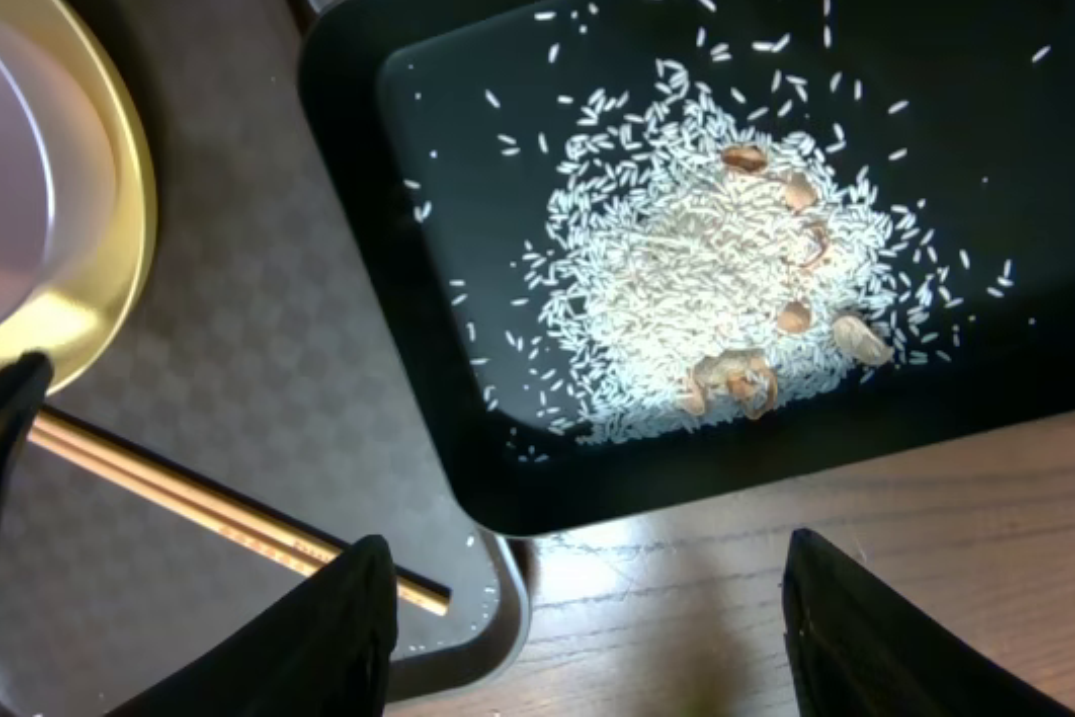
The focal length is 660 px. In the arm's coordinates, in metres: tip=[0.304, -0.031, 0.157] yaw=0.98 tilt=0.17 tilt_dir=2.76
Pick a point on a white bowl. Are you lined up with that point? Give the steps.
White bowl: at (13, 207)
Where the gripper would land: (595, 329)
Error right in the image ≈ -0.224 m
Error up in the image ≈ 0.047 m
Image right, in the arm's axes = (cos(yaw), sin(yaw)) = (cos(0.98), sin(0.98)) = (0.557, 0.830)
Image up, in the arm's axes = (-sin(yaw), cos(yaw)) = (-0.830, 0.557)
Move = error right × image right + error up × image up = -0.224 × (0.557, 0.830) + 0.047 × (-0.830, 0.557) = (-0.164, -0.160) m
New position = tip + move = (0.304, -0.031) + (-0.164, -0.160) = (0.140, -0.191) m
Distance to move = √((-0.164)² + (-0.160)²) = 0.229 m
Lined up (within 0.02 m)? 0.229 ≥ 0.02, so no
